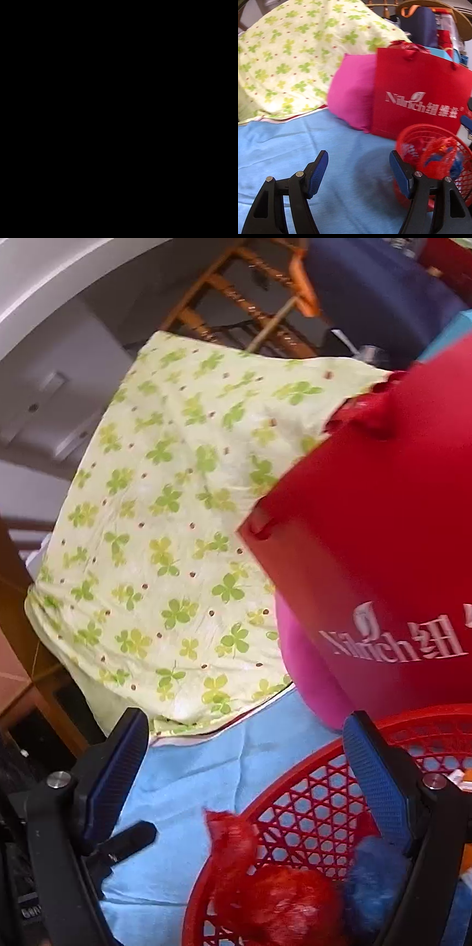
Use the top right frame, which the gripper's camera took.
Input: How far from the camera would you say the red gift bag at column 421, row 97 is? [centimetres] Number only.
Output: 27.2
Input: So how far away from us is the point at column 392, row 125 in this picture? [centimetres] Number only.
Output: 37.7
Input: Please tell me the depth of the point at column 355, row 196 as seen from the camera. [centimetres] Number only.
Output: 22.7
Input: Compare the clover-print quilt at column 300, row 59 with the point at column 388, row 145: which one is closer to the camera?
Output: point at column 388, row 145
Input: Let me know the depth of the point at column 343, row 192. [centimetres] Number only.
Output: 23.5
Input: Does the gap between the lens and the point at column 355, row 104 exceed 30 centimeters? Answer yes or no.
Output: yes
